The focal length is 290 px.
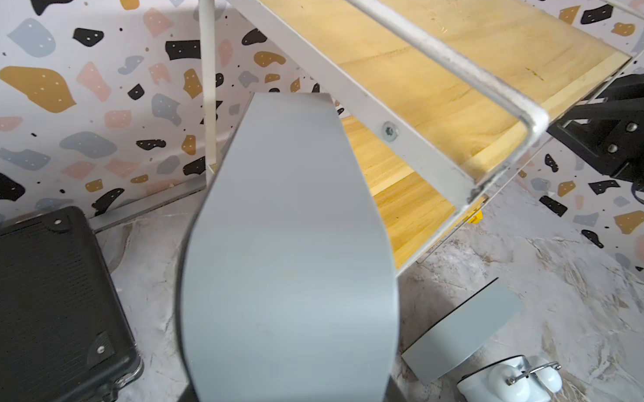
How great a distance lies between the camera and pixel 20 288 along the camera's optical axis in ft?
0.88

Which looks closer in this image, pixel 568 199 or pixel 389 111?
pixel 389 111

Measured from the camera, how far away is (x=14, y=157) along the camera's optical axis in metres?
0.29

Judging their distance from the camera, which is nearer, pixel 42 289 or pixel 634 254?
pixel 42 289

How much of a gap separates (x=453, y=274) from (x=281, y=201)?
1.715ft

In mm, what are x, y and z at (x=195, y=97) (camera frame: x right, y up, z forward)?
(-181, 138, 401)

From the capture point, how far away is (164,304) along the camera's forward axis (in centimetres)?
35.4

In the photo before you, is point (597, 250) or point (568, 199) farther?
point (568, 199)

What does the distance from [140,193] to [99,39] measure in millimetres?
231

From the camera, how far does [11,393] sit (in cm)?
22.2

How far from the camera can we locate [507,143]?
12.4 centimetres

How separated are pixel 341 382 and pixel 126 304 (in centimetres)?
38.7

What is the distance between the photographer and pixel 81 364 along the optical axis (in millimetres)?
248

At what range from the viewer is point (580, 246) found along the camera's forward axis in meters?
0.66

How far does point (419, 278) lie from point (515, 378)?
0.18 meters

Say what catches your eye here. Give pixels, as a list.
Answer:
- grey rectangular alarm clock (287, 248)
- shelf (422, 49)

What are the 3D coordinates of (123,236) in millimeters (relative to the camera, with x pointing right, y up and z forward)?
(-282, -47, 389)

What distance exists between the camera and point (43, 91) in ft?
0.89
